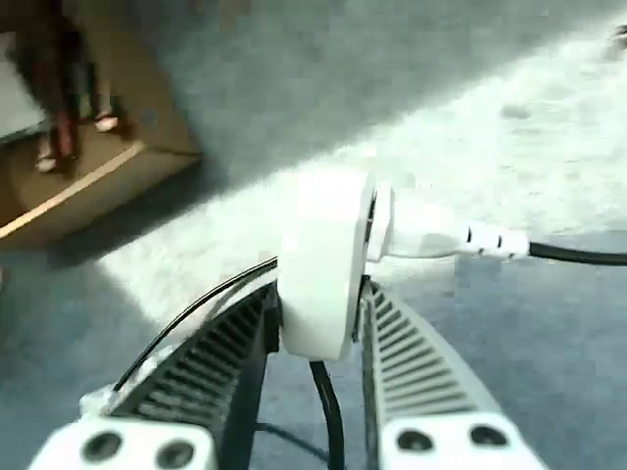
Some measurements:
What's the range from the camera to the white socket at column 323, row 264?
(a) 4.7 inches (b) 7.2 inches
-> (a)
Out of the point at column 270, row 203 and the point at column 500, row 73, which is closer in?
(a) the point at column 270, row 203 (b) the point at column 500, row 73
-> (b)
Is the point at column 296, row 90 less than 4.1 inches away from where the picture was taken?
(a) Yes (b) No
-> (b)
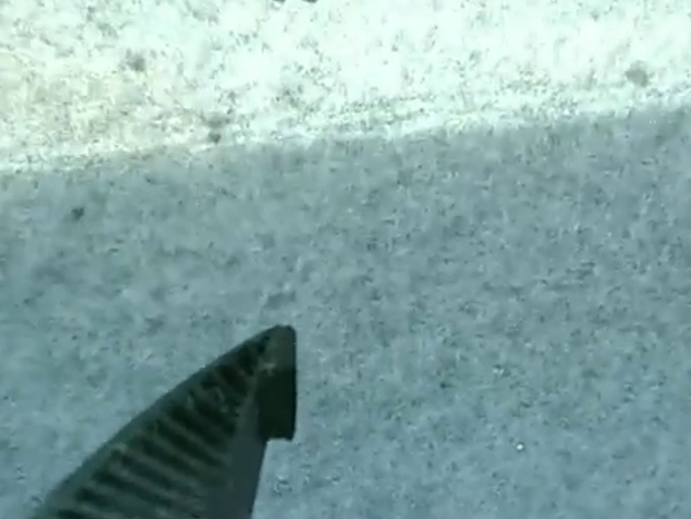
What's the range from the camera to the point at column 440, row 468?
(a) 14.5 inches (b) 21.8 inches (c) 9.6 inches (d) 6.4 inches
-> (c)
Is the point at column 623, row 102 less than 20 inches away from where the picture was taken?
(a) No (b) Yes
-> (b)
